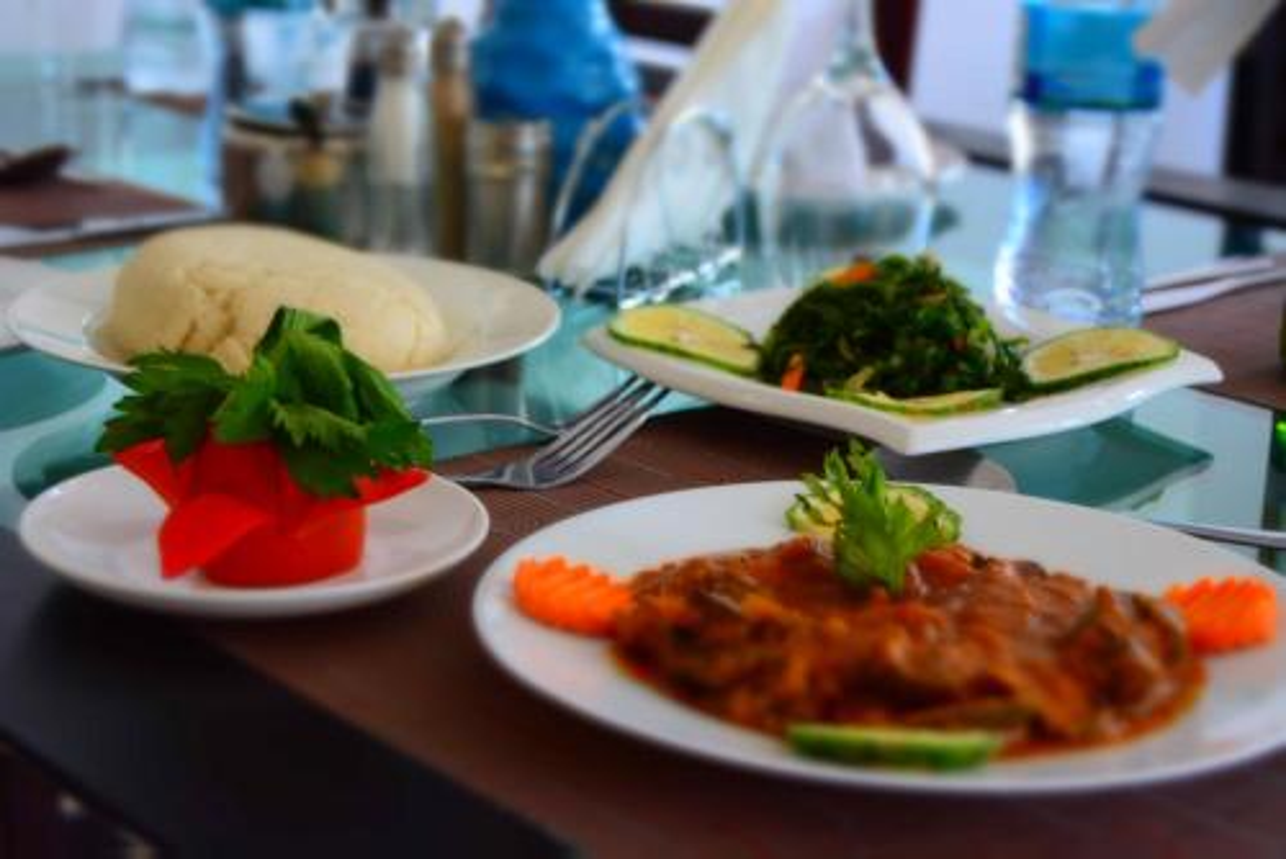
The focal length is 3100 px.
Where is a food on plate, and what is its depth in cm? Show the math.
Pixel: (911, 636)
Opposite edges: (515, 595), (1271, 626)
Apparent size = √((1271 - 515)² + (626 - 595)²) = 757 px
Actual size ≈ 22.0 cm
Depth = focal length · actual size / apparent size = 3100 · 22.0 / 757 = 90.1 cm
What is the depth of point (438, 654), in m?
0.967
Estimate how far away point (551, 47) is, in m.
1.582
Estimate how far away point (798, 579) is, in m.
0.978
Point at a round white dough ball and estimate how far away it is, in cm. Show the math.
Pixel: (263, 281)
Opposite edges: (117, 284), (441, 315)
Apparent size = √((441 - 117)² + (315 - 284)²) = 325 px
Actual size ≈ 13.1 cm
Depth = focal length · actual size / apparent size = 3100 · 13.1 / 325 = 125.0 cm
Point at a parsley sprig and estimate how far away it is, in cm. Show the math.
Pixel: (276, 407)
Opposite edges: (124, 397), (417, 425)
Apparent size = √((417 - 124)² + (425 - 397)²) = 294 px
Actual size ≈ 9.3 cm
Depth = focal length · actual size / apparent size = 3100 · 9.3 / 294 = 98.1 cm
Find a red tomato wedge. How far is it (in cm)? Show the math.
Pixel: (255, 515)
Opposite edges: (117, 459), (363, 531)
Apparent size = √((363 - 117)² + (531 - 459)²) = 256 px
Actual size ≈ 8.1 cm
Depth = focal length · actual size / apparent size = 3100 · 8.1 / 256 = 98.1 cm
